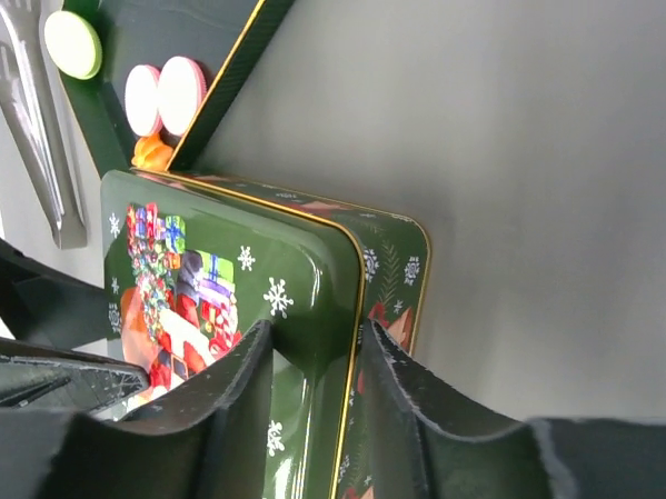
(1) is the tray located at column 226, row 36 on the gripper's right side
Return a boolean.
Solution: false
(2) From where this photo was taken, how far away is the tray located at column 226, row 36?
Solution: approx. 23.2 cm
